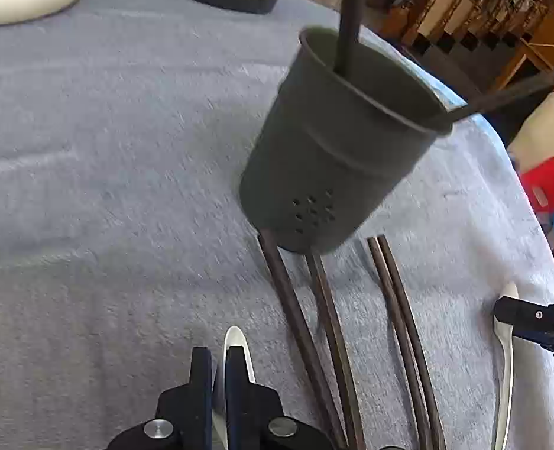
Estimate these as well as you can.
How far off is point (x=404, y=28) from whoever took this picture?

approx. 106.4 inches

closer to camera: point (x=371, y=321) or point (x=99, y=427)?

point (x=99, y=427)

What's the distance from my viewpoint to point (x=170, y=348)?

approx. 5.2 inches

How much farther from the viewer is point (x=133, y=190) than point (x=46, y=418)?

approx. 2.9 inches

